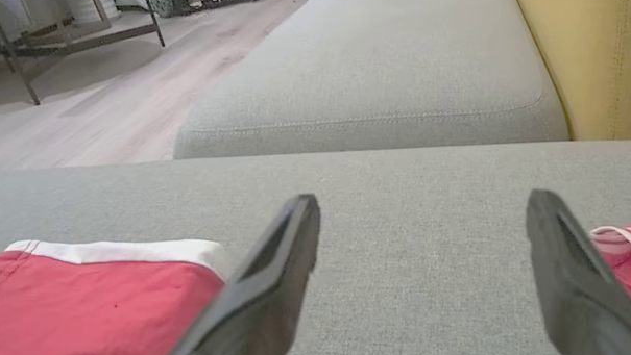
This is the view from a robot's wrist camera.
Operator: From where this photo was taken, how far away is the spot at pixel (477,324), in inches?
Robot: approximately 11.1in
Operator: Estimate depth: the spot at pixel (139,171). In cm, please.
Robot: approximately 58.8cm
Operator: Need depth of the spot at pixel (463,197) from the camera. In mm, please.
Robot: approximately 393mm
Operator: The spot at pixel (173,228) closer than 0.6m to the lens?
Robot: yep
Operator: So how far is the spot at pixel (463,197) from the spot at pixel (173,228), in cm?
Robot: approximately 23.5cm
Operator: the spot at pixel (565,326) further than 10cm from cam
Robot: nope
